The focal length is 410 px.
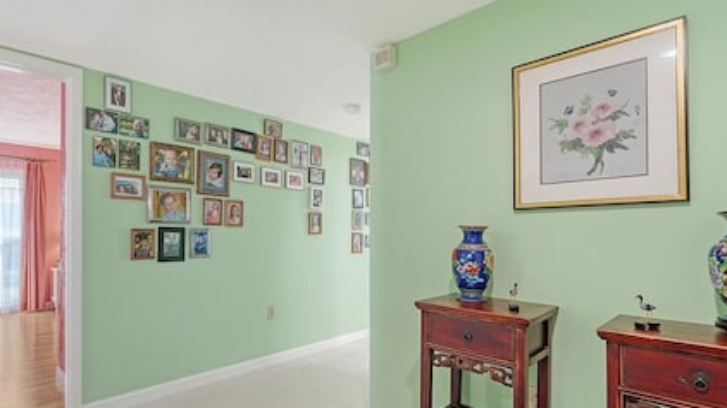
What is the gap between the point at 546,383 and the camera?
178cm

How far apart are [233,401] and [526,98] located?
2.54m

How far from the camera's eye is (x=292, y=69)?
2.68m

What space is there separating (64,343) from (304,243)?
2.10 metres

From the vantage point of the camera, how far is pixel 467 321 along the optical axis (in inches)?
66.2

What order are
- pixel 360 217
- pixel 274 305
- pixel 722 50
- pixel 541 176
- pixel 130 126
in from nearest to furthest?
pixel 722 50 < pixel 541 176 < pixel 130 126 < pixel 274 305 < pixel 360 217

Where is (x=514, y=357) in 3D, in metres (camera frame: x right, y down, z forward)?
(0.54, 0.57, 1.56)

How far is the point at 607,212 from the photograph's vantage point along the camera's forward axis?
172 cm

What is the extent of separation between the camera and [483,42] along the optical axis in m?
2.09

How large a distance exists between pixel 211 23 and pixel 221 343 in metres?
2.34

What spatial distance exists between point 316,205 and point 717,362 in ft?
10.4

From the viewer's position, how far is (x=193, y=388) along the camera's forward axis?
2.87m

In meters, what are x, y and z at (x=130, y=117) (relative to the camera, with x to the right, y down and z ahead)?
(-1.61, -0.59, 2.63)

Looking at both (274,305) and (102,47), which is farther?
(274,305)

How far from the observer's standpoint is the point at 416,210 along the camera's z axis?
2289 millimetres

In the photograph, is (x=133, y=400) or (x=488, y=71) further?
(x=133, y=400)

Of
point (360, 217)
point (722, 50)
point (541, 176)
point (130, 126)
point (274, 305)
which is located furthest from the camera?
point (360, 217)

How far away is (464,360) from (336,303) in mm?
2654

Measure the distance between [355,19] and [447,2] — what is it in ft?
1.43

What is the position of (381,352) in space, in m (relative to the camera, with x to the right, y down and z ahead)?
(0.09, 0.88, 2.39)

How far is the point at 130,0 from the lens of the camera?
1814 mm

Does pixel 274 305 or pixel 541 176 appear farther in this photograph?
pixel 274 305

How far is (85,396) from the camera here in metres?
2.31
